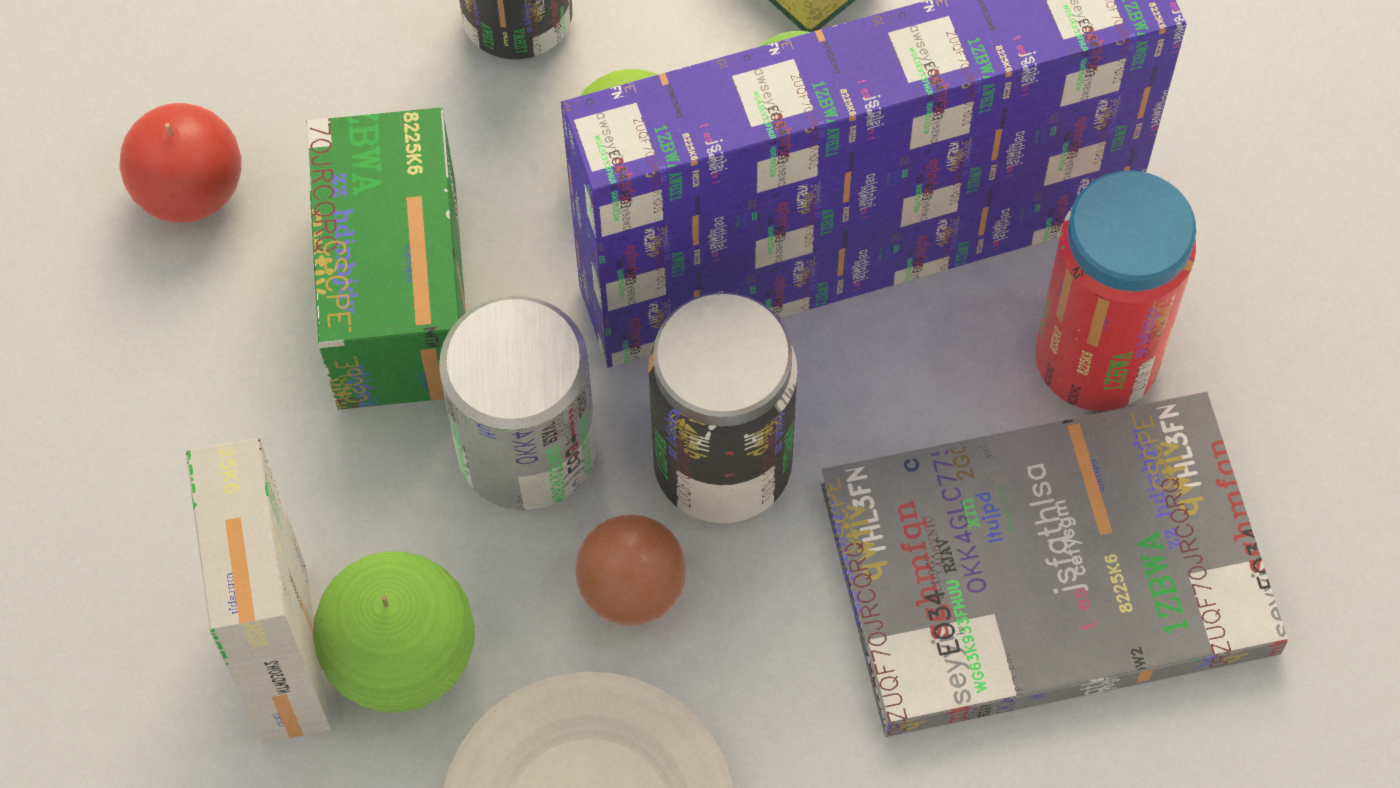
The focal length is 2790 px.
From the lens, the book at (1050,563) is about 1.43 metres away.
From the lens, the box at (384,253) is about 1.44 metres away.
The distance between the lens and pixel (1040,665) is 1.41 metres.
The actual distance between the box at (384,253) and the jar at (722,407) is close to 0.21 metres.
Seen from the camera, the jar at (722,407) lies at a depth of 1.35 metres.
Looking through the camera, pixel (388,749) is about 1.41 metres away.
